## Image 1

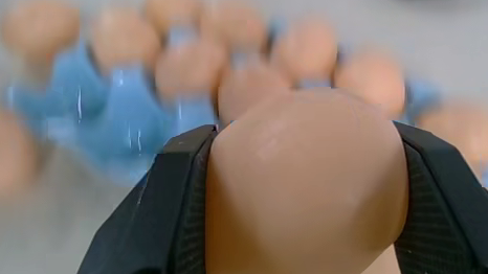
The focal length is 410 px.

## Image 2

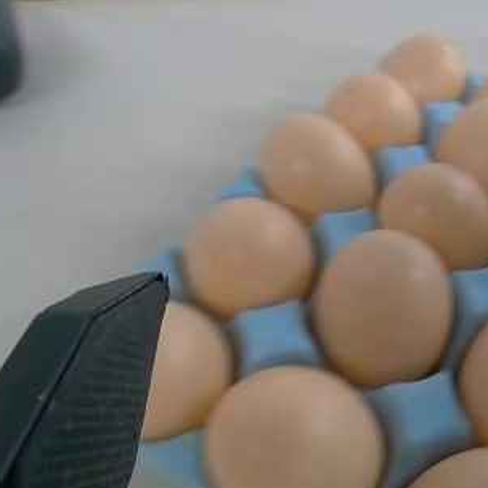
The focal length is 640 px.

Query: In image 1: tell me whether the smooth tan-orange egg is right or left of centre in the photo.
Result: left
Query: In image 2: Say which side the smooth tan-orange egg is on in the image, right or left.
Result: right
